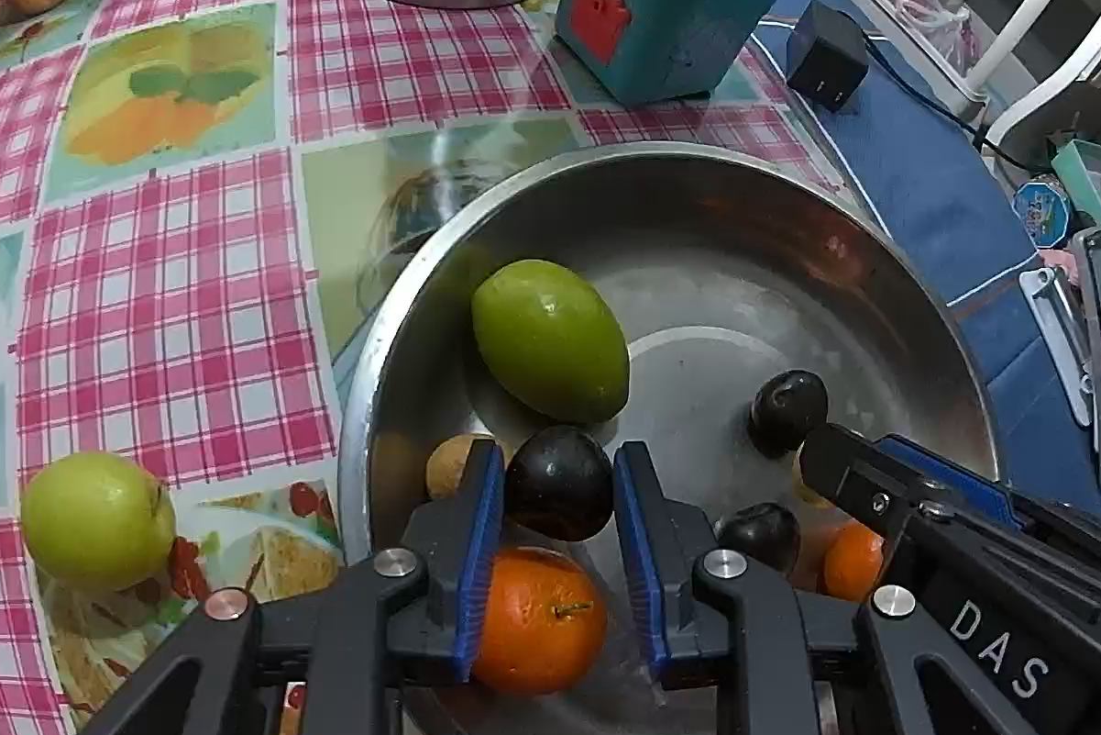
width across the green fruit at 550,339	3.7 cm.
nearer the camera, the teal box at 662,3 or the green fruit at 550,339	The green fruit.
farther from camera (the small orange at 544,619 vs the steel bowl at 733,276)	The steel bowl.
